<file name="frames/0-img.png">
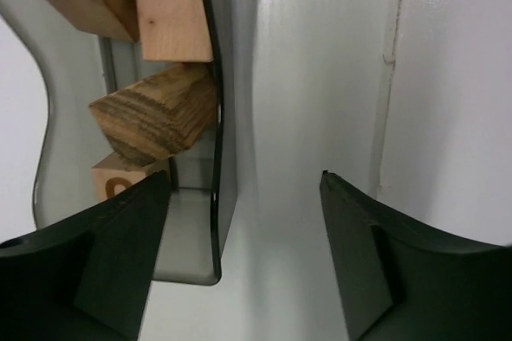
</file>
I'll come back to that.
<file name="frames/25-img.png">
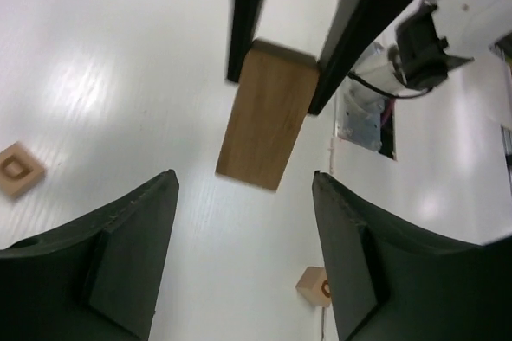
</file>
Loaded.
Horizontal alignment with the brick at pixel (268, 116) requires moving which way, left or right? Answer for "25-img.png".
right
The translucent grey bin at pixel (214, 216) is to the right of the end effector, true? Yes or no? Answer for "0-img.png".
no
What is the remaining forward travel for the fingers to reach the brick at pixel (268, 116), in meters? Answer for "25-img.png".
0.015 m
